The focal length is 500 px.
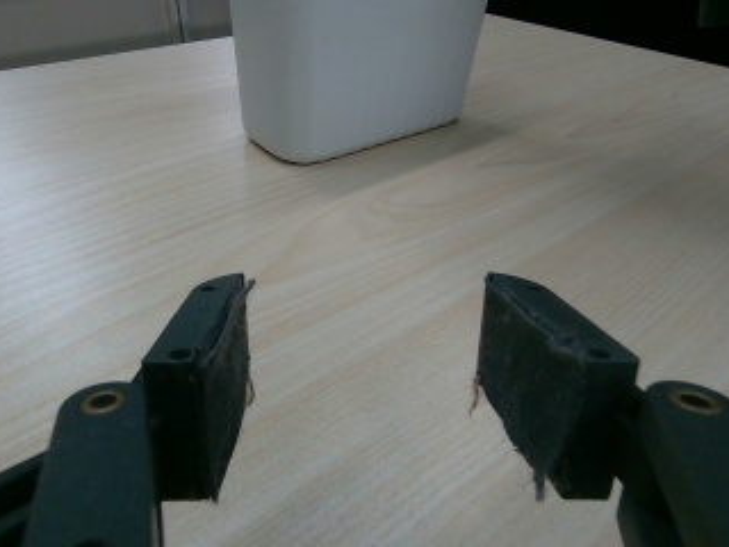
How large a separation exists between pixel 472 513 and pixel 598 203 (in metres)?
0.19

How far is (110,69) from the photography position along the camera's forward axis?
385 mm

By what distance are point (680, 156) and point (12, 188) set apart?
0.39 meters

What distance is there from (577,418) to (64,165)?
280mm

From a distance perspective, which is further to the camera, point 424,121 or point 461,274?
point 424,121

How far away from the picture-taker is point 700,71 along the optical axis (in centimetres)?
49.0

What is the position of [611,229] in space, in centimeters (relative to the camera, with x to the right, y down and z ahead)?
(12.0, -2.2, 25.0)

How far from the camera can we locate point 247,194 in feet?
0.81

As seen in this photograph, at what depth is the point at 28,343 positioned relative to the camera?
159 mm

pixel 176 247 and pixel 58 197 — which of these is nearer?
pixel 176 247

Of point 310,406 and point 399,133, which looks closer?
point 310,406

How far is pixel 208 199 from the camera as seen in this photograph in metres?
0.24

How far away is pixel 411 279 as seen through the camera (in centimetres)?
20.5

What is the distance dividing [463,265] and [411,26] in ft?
0.45

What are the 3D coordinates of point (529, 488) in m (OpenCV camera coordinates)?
(0.045, 0.059, 0.138)

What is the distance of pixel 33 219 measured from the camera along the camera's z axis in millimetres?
215

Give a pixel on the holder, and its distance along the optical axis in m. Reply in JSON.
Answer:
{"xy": [356, 69], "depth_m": 0.256}

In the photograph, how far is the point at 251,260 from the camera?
0.21 meters
